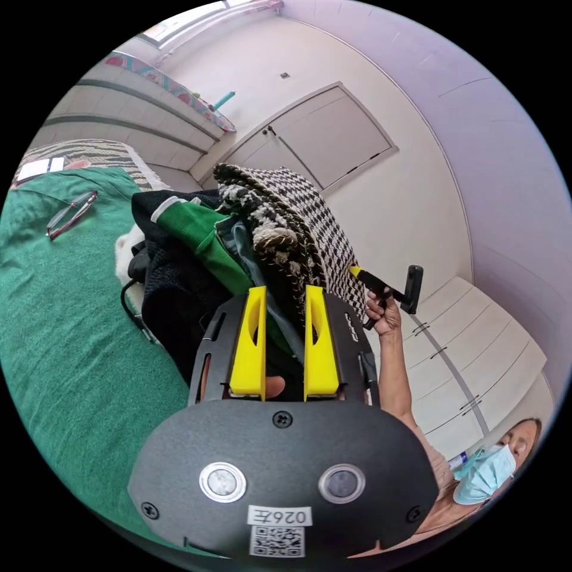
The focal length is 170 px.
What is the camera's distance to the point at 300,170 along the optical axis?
1.414 metres

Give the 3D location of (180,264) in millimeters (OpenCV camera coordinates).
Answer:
(-125, -31, 169)

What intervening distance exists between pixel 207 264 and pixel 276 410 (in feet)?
0.560

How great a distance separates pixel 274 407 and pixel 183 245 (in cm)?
20.0

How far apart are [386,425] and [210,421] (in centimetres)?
6.2

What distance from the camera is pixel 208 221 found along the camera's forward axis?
184 millimetres

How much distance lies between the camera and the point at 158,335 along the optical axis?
0.155 metres

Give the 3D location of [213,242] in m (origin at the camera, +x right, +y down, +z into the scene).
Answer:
(-0.084, -0.055, 0.173)

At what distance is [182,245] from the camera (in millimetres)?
175

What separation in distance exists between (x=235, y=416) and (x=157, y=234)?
222mm

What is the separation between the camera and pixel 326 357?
2.94 inches

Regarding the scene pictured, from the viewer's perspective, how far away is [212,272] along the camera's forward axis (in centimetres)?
18.3

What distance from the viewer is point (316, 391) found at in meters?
0.063

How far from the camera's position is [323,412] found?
0.048 metres

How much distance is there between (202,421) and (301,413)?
0.035 metres

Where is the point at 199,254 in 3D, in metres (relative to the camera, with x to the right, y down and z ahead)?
(-0.100, -0.042, 0.172)

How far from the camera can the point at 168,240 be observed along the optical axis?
16.8 cm

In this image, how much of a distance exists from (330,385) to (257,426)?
3.5cm
